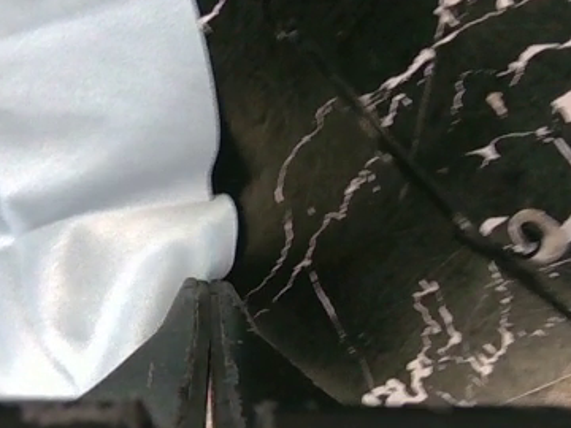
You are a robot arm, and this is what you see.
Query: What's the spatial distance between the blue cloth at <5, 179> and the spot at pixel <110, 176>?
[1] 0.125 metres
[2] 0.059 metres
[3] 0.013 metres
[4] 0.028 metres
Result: 4
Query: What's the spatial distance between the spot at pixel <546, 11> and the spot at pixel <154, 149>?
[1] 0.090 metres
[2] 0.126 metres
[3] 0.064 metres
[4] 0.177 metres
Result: 1
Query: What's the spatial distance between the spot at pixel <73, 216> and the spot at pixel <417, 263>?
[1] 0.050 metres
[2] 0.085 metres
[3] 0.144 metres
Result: 2
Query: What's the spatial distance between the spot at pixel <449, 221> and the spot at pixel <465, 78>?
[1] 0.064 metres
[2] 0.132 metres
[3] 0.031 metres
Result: 3
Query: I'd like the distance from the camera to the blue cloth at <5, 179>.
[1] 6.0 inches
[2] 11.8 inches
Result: 1
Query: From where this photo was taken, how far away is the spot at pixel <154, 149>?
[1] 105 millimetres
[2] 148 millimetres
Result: 2
